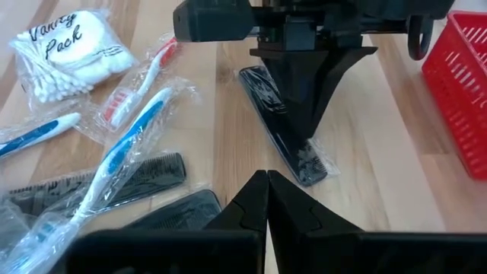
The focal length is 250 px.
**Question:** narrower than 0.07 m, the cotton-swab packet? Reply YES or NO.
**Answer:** NO

